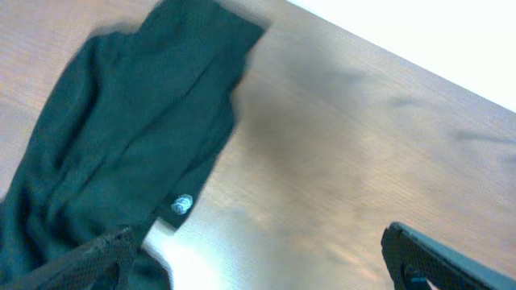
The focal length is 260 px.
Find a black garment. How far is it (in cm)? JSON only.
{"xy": [122, 162], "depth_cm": 31.3}
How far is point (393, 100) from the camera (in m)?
0.41
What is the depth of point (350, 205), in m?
0.36
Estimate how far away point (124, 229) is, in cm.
8.9
